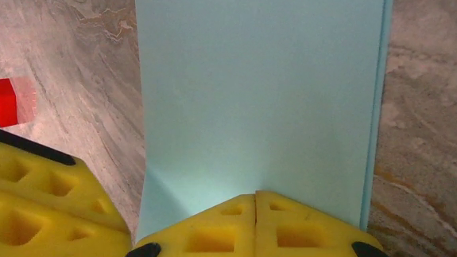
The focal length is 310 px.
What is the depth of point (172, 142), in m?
0.126
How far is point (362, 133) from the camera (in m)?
0.067
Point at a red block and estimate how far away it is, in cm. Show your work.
Position in the image: (7, 100)
Endpoints: (7, 79), (7, 126)
Apparent size = 126 - 79 = 47 px
True size ≈ 6.3 cm
Distance = focal length * true size / apparent size = 310 * 6.3 / 47 = 41.6 cm
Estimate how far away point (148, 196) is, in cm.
15.4
